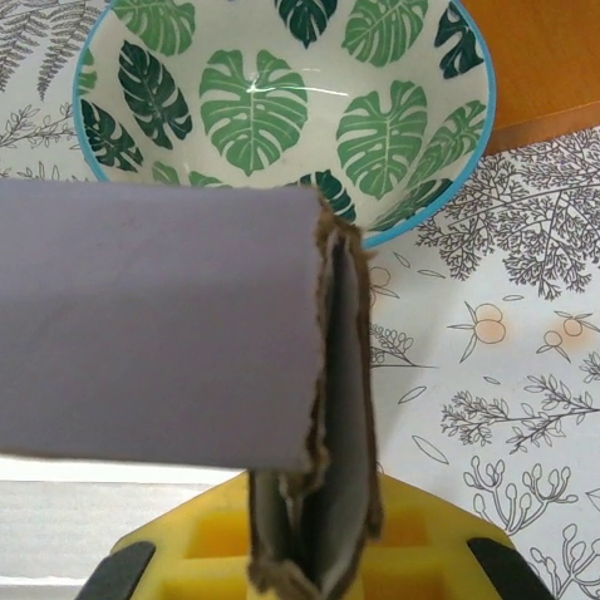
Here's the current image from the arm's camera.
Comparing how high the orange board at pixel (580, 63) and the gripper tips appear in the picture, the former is higher.
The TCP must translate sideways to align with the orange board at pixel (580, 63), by 11 cm to the right.
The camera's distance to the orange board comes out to 19 cm.
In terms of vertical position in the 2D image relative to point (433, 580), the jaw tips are further up.
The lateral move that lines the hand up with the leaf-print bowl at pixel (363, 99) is 2 cm to the right.
